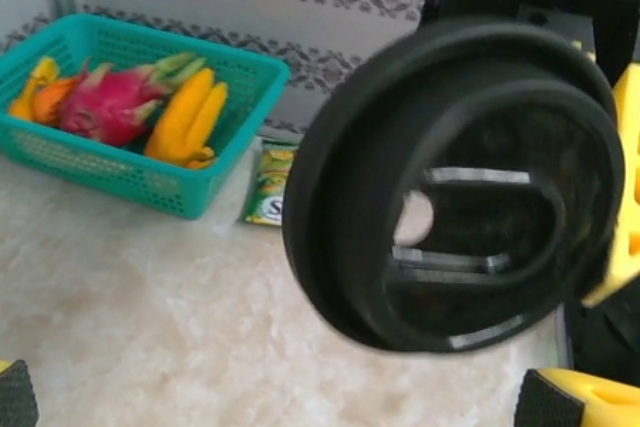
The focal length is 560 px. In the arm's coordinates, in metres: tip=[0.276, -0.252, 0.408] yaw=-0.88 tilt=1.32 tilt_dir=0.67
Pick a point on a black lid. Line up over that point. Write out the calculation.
Black lid: pixel (458, 199)
Spot straight below the gripper: below the picture
Error right in the picture: about 0.042 m
Error up in the picture: about 0.048 m
Picture right, in the arm's axes = (cos(yaw), sin(yaw)) = (cos(-0.88), sin(-0.88)) = (0.637, -0.771)
Picture up, in the arm's axes = (-sin(yaw), cos(yaw)) = (0.771, 0.637)
Move = error right * picture right + error up * picture up = 0.042 * (0.637, -0.771) + 0.048 * (0.771, 0.637) = (0.064, -0.002) m
New position = tip + move = (0.276, -0.252) + (0.064, -0.002) = (0.340, -0.254) m
Length of the move = sqrt(0.064^2 + (-0.002)^2) = 0.064 m
Lined up to begin with (within 0.02 m)? 0.064 >= 0.02, so no
